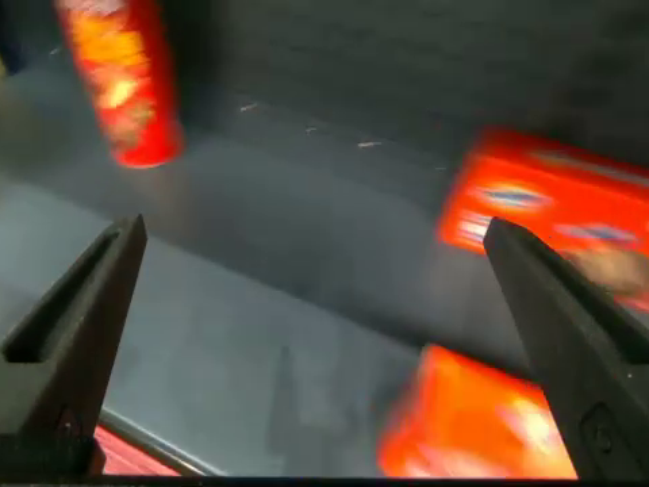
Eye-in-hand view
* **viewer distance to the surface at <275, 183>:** 0.430 meters
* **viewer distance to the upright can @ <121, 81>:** 0.358 meters
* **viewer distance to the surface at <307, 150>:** 0.462 meters
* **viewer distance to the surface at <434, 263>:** 0.388 meters
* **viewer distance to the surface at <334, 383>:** 0.315 meters
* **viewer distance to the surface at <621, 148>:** 0.378 meters
